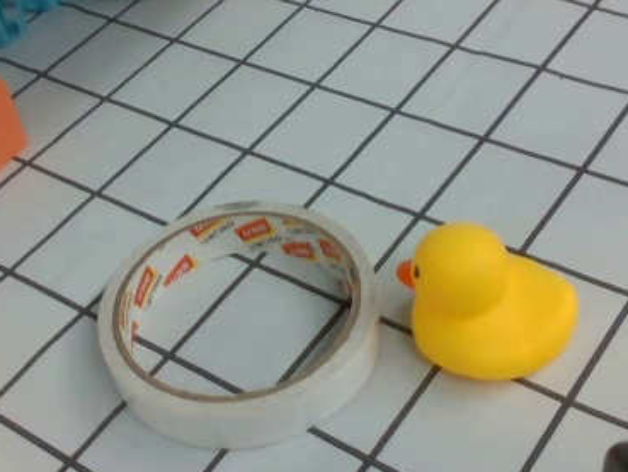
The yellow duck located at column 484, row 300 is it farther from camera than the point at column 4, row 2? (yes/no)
no
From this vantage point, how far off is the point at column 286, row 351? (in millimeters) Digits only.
339
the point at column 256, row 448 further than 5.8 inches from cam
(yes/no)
yes
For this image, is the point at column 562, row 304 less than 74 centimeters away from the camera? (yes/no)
yes
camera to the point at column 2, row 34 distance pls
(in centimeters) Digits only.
49.8
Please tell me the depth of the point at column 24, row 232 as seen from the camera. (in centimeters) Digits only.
39.8
